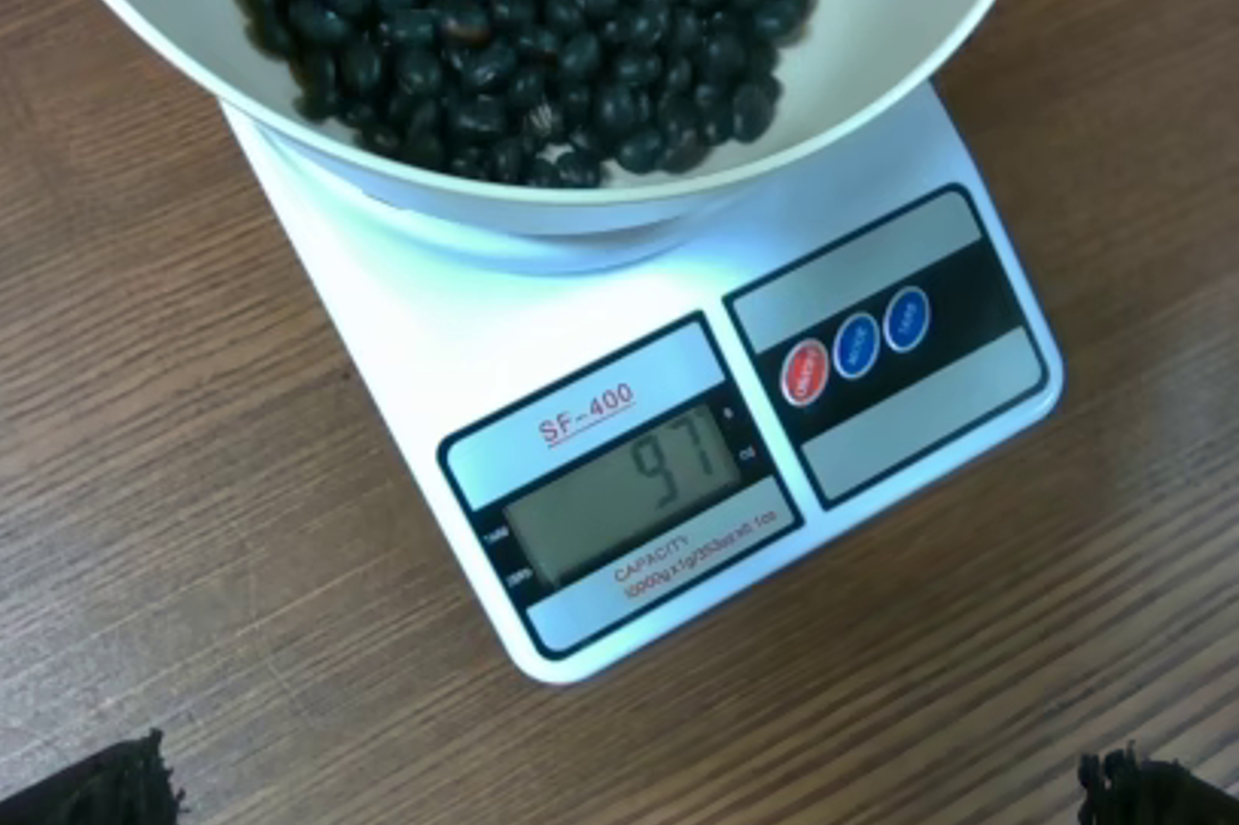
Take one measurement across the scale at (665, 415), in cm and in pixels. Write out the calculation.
Real span ≈ 15.0 cm
Opposite edges: (377, 407), (941, 112)
Span in pixels = √((941 − 377)² + (407 − 112)²) = 636 px
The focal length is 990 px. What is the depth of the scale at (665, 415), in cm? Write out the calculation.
Distance from the camera = focal length × real span / span in pixels = 990 × 15.0 / 636 = 23.3 cm
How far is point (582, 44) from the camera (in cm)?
19.5
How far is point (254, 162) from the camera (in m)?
0.216
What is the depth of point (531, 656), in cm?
22.0
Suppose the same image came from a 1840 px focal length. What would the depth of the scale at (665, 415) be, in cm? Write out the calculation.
Distance from the camera = focal length × real span / span in pixels = 1840 × 15.0 / 636 = 43.4 cm
